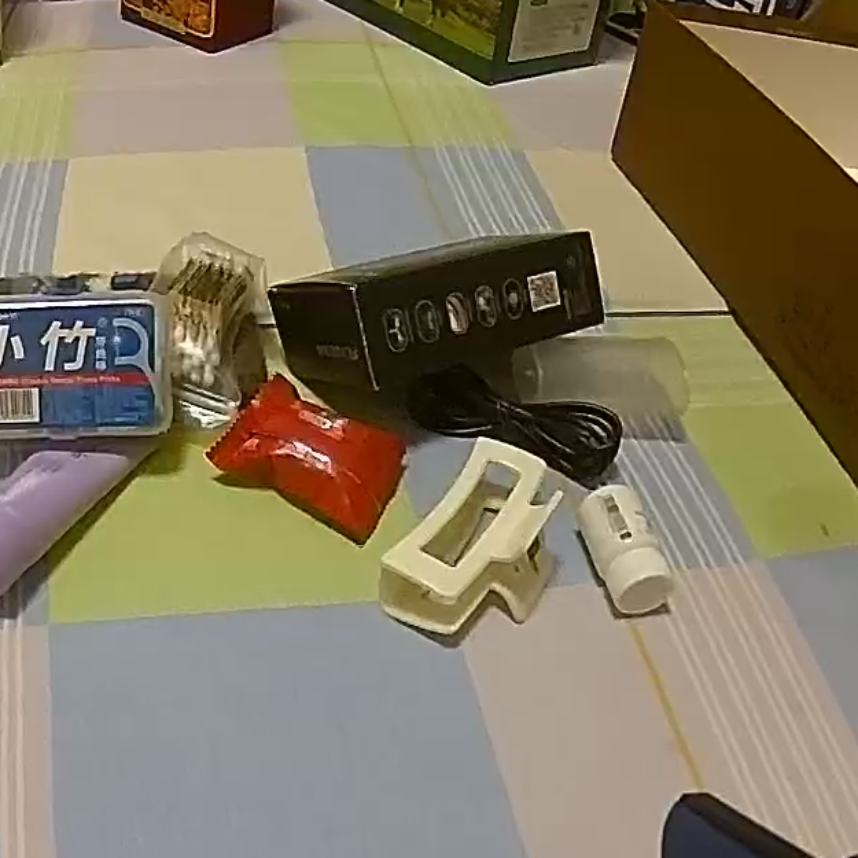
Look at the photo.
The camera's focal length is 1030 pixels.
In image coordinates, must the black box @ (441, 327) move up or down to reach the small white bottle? down
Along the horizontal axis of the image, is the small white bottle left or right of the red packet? right
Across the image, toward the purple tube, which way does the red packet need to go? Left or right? left
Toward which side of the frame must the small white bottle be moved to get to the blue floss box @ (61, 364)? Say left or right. left
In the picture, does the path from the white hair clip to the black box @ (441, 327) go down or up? up
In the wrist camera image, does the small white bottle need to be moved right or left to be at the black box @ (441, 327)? left
